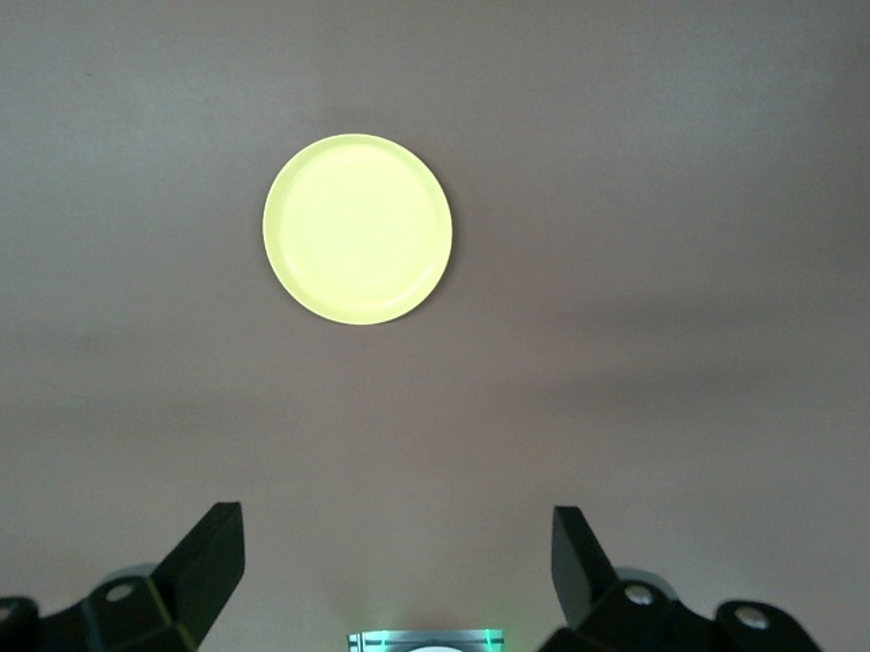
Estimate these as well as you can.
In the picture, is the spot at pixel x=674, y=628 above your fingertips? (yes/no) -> no
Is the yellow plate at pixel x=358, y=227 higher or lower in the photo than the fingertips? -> higher
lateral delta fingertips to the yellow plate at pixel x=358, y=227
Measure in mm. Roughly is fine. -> left by 66
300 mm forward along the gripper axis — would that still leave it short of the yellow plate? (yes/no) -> yes
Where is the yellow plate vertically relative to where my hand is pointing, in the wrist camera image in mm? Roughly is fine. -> up by 117
